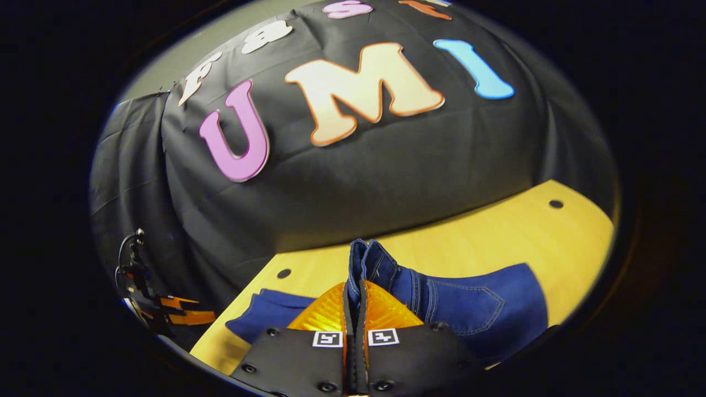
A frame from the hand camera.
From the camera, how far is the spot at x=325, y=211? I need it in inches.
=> 22.8
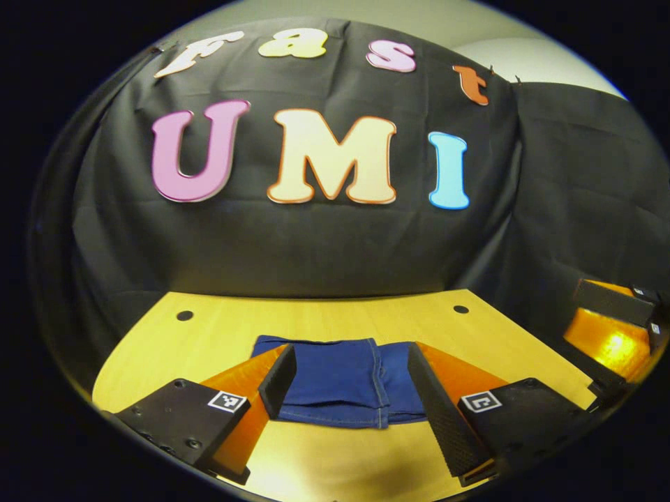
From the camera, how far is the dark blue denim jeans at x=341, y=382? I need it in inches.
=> 11.5
